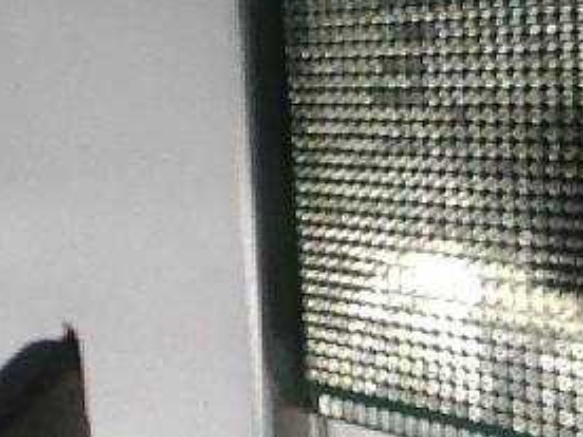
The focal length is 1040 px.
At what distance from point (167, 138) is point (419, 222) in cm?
6.3

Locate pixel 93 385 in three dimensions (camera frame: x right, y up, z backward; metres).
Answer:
(-0.043, -0.036, -0.231)

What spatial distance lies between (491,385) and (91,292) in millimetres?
101

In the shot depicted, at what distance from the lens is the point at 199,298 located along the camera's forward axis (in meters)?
0.203

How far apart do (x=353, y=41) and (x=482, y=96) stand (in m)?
0.025

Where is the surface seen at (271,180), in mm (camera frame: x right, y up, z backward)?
(-3, 6, -174)

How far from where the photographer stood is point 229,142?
19.0cm

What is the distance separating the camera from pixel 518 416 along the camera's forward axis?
0.153 metres

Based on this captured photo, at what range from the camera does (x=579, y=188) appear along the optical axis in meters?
0.140

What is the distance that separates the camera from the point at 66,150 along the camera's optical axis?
0.225 m

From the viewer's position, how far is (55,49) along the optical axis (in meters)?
0.221

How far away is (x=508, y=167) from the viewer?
147 millimetres

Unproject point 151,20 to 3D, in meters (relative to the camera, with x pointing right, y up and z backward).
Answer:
(-0.027, 0.038, -0.199)

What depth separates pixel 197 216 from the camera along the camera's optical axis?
0.656 feet

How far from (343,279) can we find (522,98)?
0.150 feet

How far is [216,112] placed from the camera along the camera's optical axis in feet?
0.628
